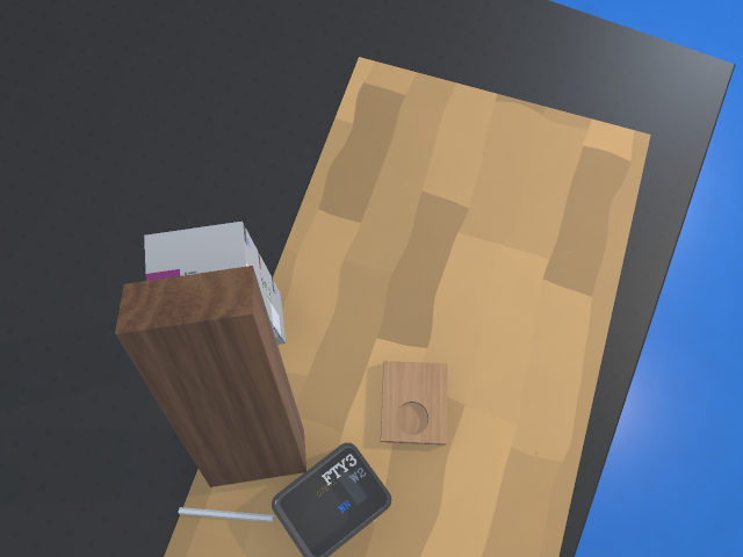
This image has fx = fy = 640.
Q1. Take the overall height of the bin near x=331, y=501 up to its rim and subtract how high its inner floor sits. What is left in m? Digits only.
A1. 0.02

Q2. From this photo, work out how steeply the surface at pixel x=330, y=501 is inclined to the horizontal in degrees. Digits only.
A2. 0

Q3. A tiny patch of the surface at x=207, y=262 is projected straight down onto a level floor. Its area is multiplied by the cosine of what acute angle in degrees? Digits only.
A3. 0

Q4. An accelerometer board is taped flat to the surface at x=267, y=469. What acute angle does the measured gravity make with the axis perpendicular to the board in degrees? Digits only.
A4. 65

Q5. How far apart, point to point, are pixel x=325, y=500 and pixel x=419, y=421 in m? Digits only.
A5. 0.10

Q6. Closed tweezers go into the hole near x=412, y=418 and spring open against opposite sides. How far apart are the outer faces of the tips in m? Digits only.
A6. 0.03

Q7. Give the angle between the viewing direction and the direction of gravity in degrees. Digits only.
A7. 18

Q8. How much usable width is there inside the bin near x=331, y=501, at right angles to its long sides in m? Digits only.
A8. 0.05

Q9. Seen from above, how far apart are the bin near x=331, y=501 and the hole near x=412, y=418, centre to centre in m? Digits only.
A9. 0.09

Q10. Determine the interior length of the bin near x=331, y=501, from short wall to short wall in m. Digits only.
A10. 0.07

